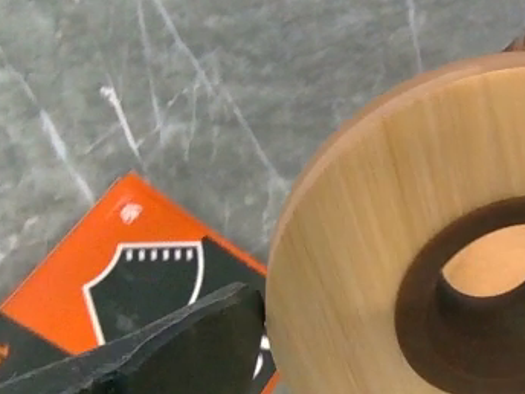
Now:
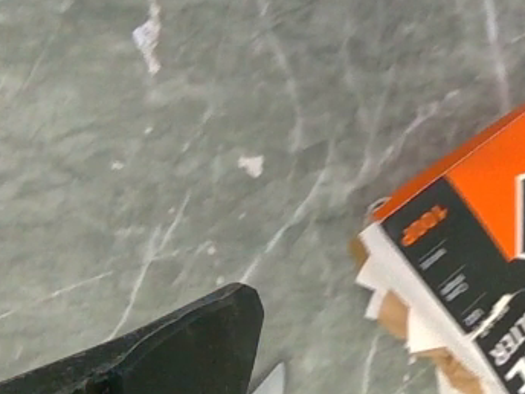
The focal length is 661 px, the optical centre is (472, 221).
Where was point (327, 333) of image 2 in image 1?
out of view
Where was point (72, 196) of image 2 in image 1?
out of view
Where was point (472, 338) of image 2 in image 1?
out of view
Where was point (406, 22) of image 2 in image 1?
out of view
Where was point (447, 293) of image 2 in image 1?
out of view
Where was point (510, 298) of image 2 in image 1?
out of view
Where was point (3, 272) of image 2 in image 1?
out of view
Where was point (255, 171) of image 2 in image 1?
out of view
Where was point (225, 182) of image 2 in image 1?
out of view
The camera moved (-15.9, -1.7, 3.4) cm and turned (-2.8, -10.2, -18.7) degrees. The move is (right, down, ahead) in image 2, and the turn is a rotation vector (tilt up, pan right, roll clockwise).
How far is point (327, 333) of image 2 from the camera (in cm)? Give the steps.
In image 1: out of view, so can't triangulate
Estimated depth ≈ 35.3 cm
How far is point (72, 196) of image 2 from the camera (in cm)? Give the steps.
In image 1: out of view, so can't triangulate
Estimated depth ≈ 31.5 cm
